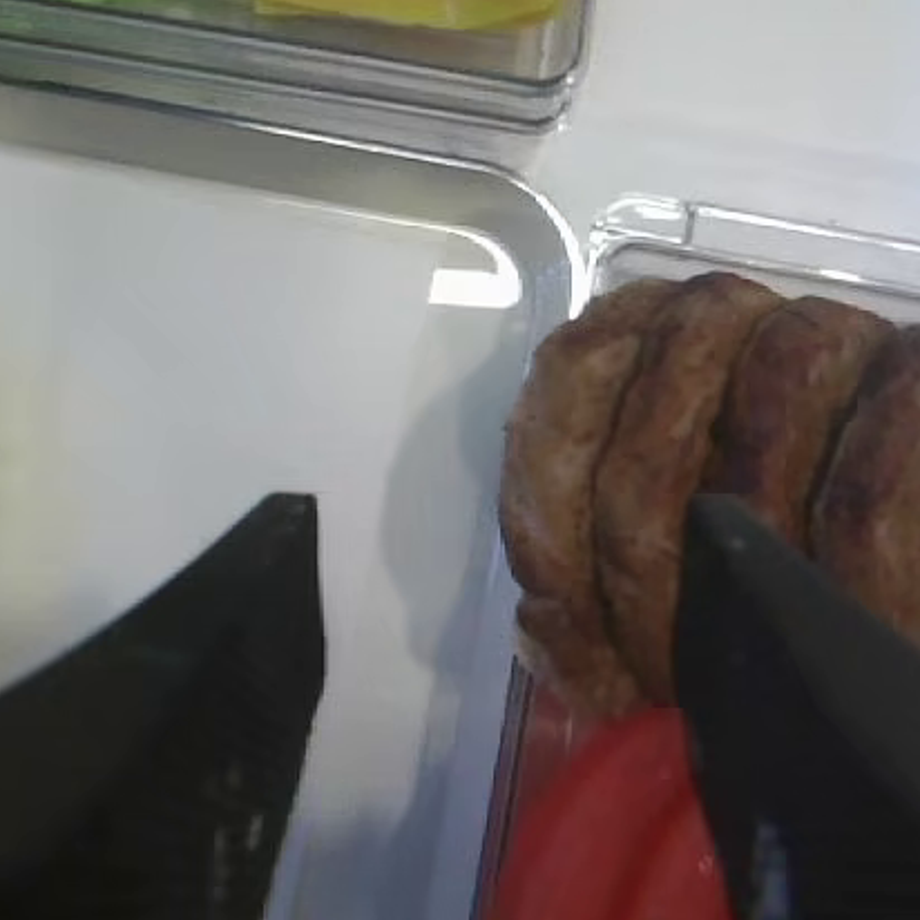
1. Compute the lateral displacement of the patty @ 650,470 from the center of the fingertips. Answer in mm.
29 millimeters to the right
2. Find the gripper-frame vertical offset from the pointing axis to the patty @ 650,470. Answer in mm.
29 millimeters down
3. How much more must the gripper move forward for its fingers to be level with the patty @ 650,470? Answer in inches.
3.2 inches
